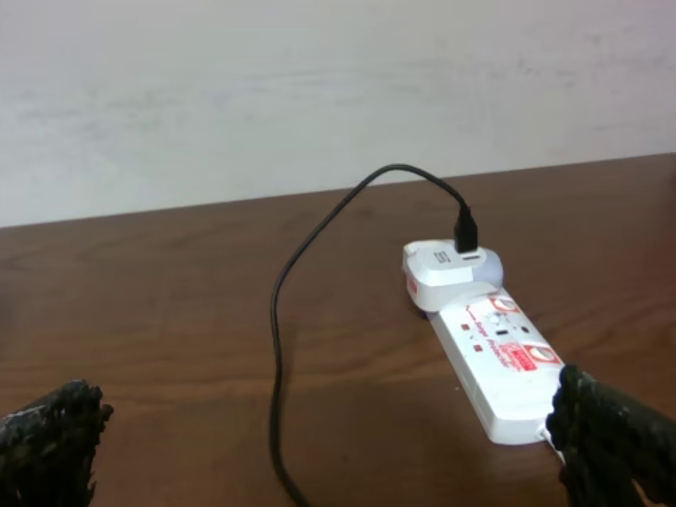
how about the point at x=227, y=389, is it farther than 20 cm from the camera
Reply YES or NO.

YES

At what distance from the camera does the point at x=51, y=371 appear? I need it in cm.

35 cm

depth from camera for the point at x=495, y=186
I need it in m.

0.60 m

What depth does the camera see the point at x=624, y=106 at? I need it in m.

0.63 m

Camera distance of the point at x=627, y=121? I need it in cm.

64 cm

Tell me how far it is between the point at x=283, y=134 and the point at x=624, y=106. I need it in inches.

18 in

